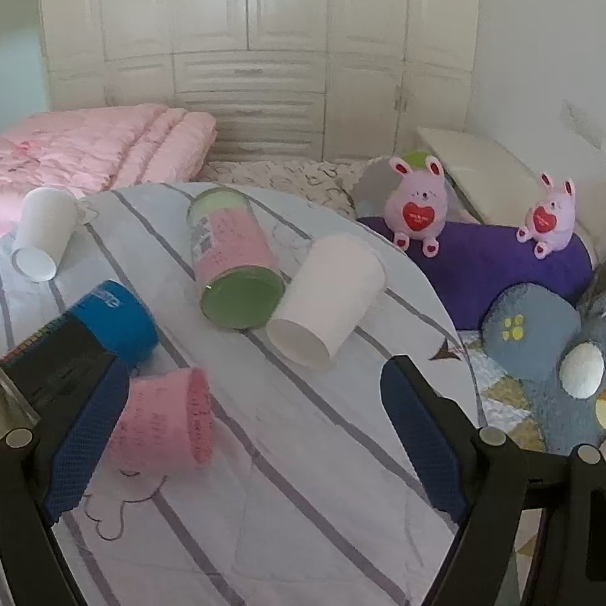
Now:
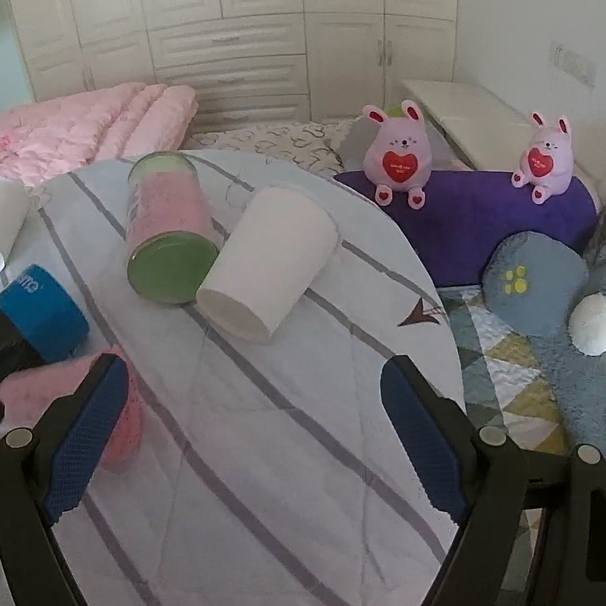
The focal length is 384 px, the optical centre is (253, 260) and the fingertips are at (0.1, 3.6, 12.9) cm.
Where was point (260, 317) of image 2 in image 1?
[327, 348]
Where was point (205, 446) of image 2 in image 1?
[274, 455]
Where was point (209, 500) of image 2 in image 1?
[280, 501]
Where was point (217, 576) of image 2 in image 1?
[288, 566]
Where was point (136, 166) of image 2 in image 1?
[198, 199]
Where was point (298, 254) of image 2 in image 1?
[356, 296]
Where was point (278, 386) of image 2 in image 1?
[334, 406]
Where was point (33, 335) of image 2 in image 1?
[116, 349]
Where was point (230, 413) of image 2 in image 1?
[294, 428]
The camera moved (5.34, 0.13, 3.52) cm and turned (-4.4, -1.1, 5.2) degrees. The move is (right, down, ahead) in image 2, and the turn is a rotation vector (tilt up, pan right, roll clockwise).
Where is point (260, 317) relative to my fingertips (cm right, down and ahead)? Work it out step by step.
Same point in image 1: (327, 348)
Lens distortion: small
With the camera's turn undone = (327, 348) rotated by (4.4, 1.1, -5.2) degrees = (340, 310)
Disparity in x = 340 - 260 = 80 px
Pixels from centre = 340 - 253 = 87 px
Depth = (focal length * move right - pixels from centre * move ahead) / disparity = (384 * 5.34 - 87 * 3.52) / 80 = (2050.56 - 306.24) / 80 = 1744.32 / 80 = 21.8 cm
Right of the camera = (x - centre x) * depth / focal length = (260 - 253) * 21.8 / 384 = 0.4 cm
Down from the camera = (y - centre y) * depth / focal length = (317 - 260) * 21.8 / 384 = 3.2 cm
From the fingertips = (right, down, depth) - fingertips = (0.4, 3.2, 21.8) - (0.1, 3.6, 12.9) = (0.3, -0.4, 8.9) cm
Would closing now pinch that exact spot? no
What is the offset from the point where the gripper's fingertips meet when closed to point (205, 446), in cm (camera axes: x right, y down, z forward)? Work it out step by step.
Same point in image 1: (274, 455)
Lens distortion: too large to triangulate
Estimated depth ≈ 19.1 cm
Right of the camera ≈ -2.6 cm
Down from the camera ≈ 10.1 cm
From the fingertips = (right, down, depth) - fingertips = (-2.6, 10.1, 19.1) - (0.1, 3.6, 12.9) = (-2.7, 6.5, 6.2) cm
Would closing now pinch that exact spot? no
